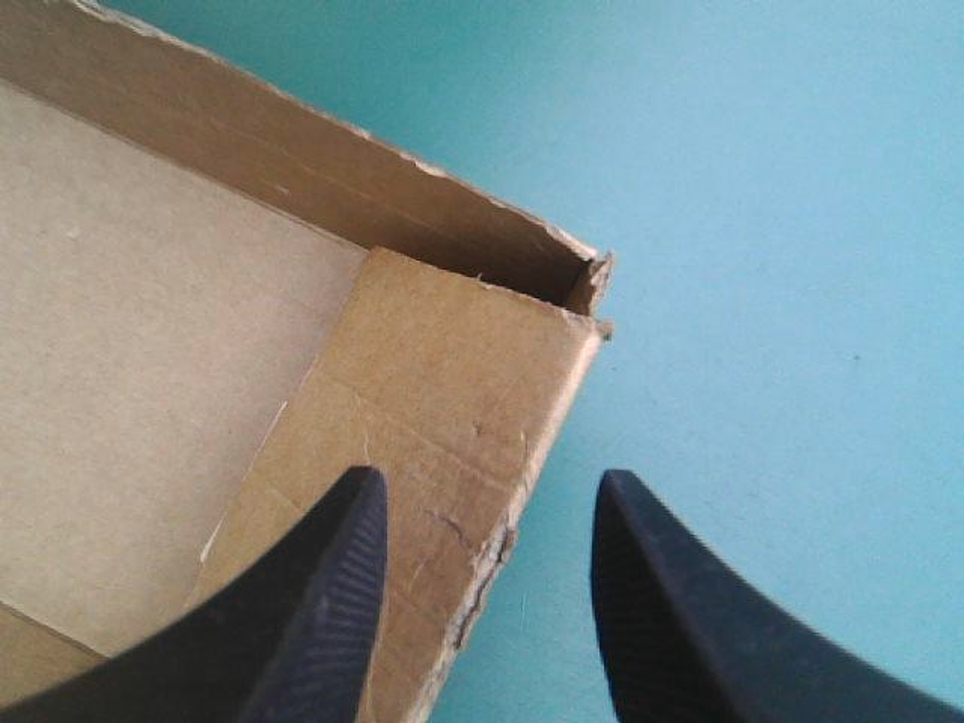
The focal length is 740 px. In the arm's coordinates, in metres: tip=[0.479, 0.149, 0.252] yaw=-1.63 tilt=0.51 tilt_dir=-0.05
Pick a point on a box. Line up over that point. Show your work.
Box: at (256, 302)
Spot straight below the gripper: (486, 501)
Error right in the image ~ -0.088 m
Error up in the image ~ 0.063 m
Image right, in the arm's axes = (cos(yaw), sin(yaw)) = (cos(-1.63), sin(-1.63)) = (-0.059, -0.998)
Image up, in the arm's axes = (-sin(yaw), cos(yaw)) = (0.998, -0.059)
Move = error right * image right + error up * image up = -0.088 * (-0.059, -0.998) + 0.063 * (0.998, -0.059) = (0.068, 0.084) m
New position = tip + move = (0.479, 0.149) + (0.068, 0.084) = (0.547, 0.233) m
Distance to move = sqrt(0.068**2 + 0.084**2) = 0.108 m
Lined up to begin with (within 0.02 m)? 0.108 >= 0.02, so no
